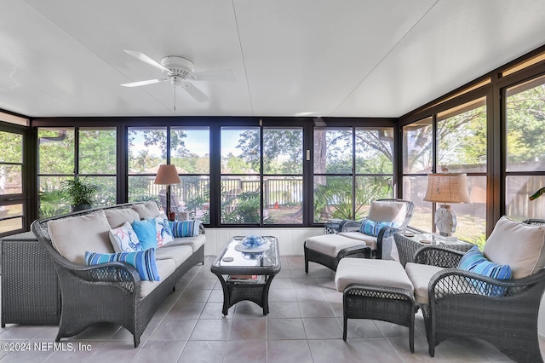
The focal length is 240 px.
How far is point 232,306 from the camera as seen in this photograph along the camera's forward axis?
2.50 m

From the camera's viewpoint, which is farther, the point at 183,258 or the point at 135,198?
the point at 135,198

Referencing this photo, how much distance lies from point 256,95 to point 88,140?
3.37m

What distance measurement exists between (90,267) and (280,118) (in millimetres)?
3500

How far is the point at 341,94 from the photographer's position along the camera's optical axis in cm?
324

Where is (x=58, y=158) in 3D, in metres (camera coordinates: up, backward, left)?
(0.41, -4.39, 3.90)

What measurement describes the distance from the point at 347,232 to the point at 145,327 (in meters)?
2.88

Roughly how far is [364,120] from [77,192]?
5113 mm

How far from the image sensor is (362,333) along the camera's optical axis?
2119 mm

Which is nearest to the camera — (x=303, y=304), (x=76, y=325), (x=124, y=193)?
(x=76, y=325)

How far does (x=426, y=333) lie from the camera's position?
2.02 metres

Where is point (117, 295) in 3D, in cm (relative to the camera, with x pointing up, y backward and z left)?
(-92, -195, 126)

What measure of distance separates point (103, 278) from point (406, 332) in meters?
2.63

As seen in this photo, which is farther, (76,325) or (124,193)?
(124,193)

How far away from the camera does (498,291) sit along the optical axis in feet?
5.71

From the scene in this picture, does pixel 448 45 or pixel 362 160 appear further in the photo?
pixel 362 160

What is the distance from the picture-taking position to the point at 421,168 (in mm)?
3877

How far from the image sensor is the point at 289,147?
4.51 metres

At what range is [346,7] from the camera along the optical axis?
1.60 metres

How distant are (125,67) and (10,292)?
2.32 meters

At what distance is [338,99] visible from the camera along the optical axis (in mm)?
3449

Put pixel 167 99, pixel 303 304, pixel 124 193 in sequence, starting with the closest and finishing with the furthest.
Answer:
pixel 303 304 → pixel 167 99 → pixel 124 193

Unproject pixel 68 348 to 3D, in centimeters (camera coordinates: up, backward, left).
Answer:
(-133, -193, 163)
